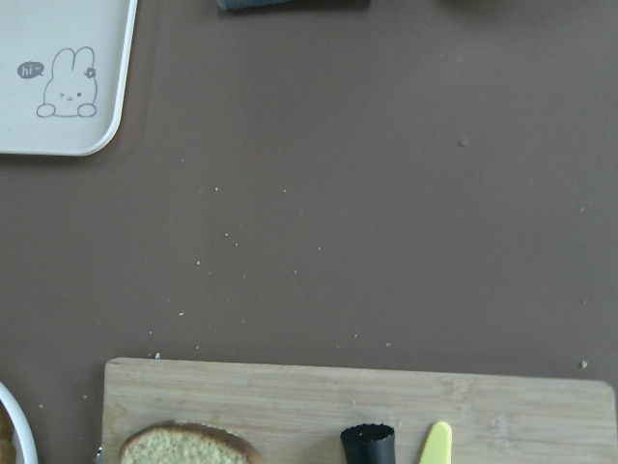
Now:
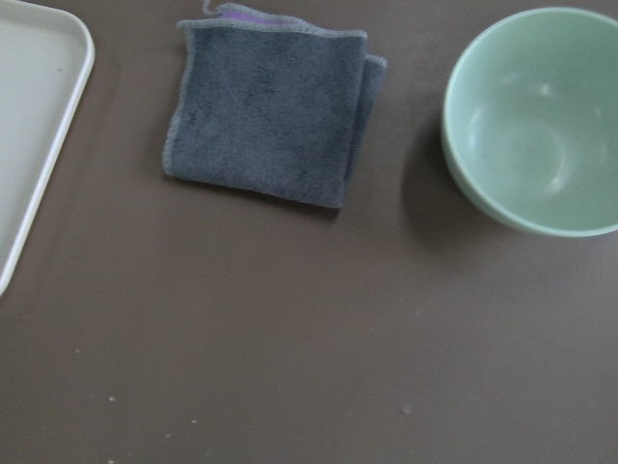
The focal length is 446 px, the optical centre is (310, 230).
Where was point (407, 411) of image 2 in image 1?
[465, 143]
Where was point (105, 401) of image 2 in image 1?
[211, 192]
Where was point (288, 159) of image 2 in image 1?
out of view
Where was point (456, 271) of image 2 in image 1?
[488, 16]
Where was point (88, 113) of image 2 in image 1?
out of view
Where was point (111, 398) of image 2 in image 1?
[216, 189]
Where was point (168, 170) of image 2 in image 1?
[222, 4]
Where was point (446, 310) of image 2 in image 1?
[485, 52]
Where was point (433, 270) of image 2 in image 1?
[466, 21]
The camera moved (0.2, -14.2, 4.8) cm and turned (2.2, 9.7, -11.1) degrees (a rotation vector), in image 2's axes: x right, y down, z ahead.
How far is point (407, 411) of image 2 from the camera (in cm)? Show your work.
Same point in image 1: (465, 143)
Lens distortion: small
Without the rotation = (465, 143) rotated by (-2.2, -9.7, 11.1) degrees = (395, 187)
Shift in y = 187 − 411 = -224 px
Pixels from centre = 187 − 230 = -43 px
Depth = (focal length × move down − pixels from centre × move ahead) ÷ shift = (446 × (-14.2) − (-43) × 4.8) ÷ (-224) = (-6333.2 − (-206.4)) ÷ (-224) = -6126.8 ÷ (-224) = 27.4 cm
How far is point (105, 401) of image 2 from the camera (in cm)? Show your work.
Same point in image 1: (211, 192)
Lens distortion: small
Without the rotation = (211, 192) rotated by (-2.2, -9.7, 11.1) degrees = (137, 181)
Shift in y = 181 − 401 = -220 px
Pixels from centre = 181 − 230 = -49 px
Depth = (focal length × move down − pixels from centre × move ahead) ÷ shift = (446 × (-14.2) − (-49) × 4.8) ÷ (-220) = (-6333.2 − (-235.2)) ÷ (-220) = -6098 ÷ (-220) = 27.7 cm
